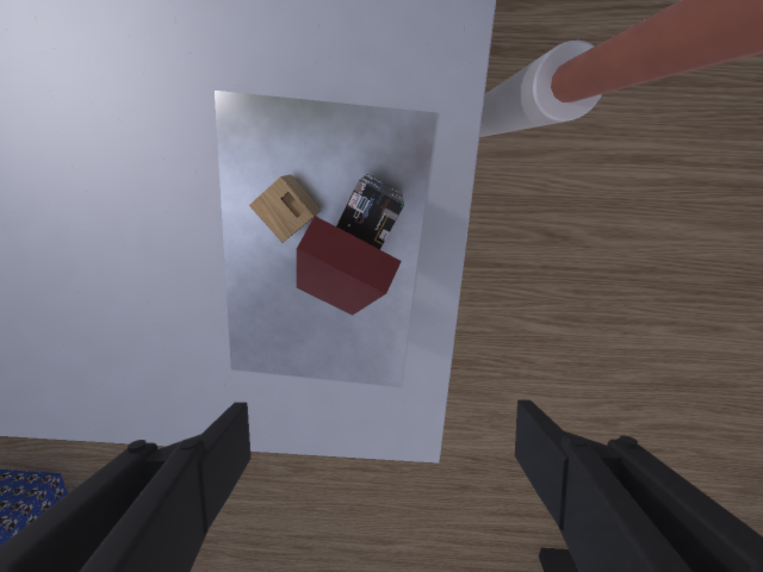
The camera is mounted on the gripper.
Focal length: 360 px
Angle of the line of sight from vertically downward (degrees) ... 20
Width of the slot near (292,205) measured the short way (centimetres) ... 1.5
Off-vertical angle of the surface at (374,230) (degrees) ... 90
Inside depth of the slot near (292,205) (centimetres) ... 0.9
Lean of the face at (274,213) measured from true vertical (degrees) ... 90
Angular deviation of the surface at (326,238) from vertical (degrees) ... 56
